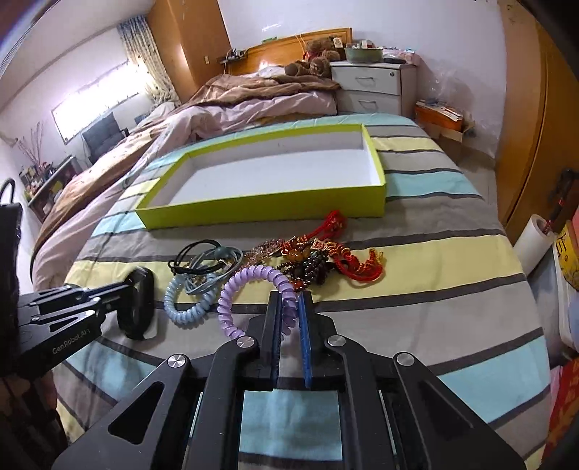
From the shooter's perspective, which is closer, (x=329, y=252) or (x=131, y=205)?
(x=329, y=252)

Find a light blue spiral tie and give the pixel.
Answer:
[188, 304]

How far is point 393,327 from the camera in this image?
4.78 inches

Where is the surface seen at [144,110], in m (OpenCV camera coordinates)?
(-1.816, -1.679, 2.013)

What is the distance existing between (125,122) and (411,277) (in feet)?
10.256

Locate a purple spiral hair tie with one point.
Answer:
[242, 289]

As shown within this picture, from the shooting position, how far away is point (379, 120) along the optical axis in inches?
13.00

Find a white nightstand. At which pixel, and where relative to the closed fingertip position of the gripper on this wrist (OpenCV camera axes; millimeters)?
[369,90], offset (427, -831, 779)

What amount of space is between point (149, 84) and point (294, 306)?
313.7 centimetres

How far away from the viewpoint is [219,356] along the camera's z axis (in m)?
0.066

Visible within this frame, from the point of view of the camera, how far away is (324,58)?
923 millimetres

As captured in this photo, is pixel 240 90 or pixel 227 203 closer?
pixel 227 203

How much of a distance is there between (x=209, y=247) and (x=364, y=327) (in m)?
0.153

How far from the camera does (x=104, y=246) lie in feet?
0.828

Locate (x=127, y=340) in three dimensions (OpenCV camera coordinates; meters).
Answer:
(-0.144, 0.088, 0.146)

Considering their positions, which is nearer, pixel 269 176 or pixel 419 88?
pixel 269 176

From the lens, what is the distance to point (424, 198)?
18.6cm

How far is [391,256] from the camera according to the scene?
156 millimetres

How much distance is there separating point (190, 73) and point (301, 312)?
8.466ft

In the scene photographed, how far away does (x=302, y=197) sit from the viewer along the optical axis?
0.589 ft
